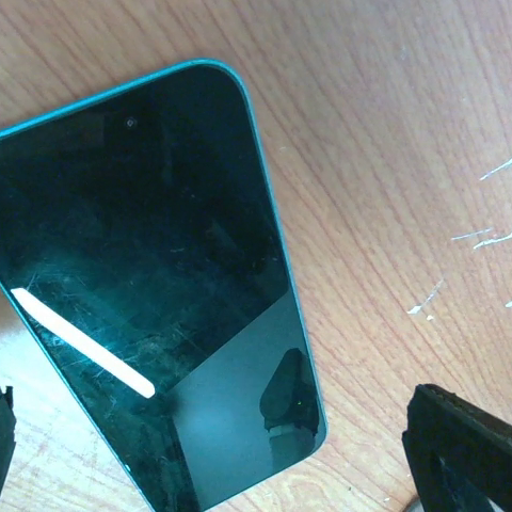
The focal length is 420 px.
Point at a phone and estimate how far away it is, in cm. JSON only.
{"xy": [118, 213], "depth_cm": 10.0}
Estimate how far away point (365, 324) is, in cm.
15.4
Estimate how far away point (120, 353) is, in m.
0.116
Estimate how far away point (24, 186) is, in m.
0.091
